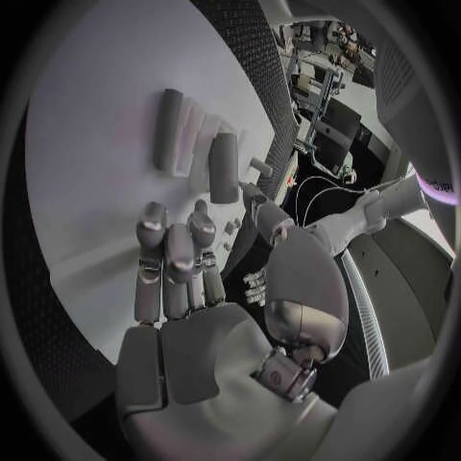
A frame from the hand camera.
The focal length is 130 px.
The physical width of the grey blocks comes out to 3.0 centimeters.
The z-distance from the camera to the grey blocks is 12.3 centimeters.
